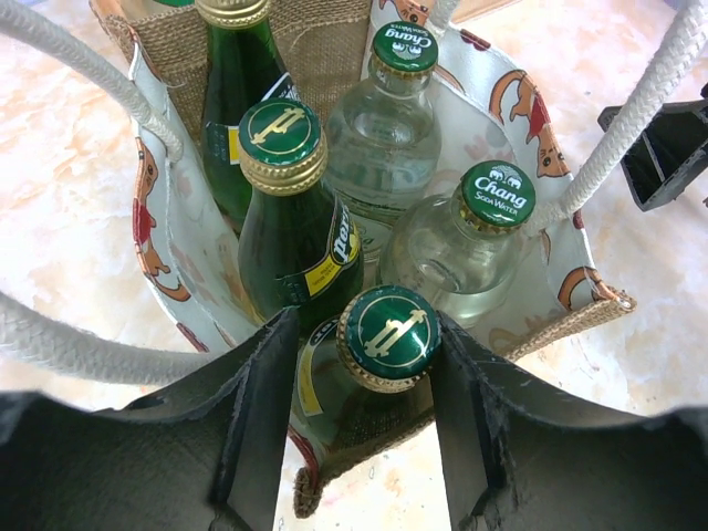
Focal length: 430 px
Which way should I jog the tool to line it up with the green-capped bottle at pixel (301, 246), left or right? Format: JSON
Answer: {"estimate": "left"}
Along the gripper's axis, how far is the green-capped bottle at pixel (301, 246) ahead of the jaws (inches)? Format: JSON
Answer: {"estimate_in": 1.3}
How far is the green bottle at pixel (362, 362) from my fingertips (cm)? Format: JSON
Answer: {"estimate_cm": 4.0}
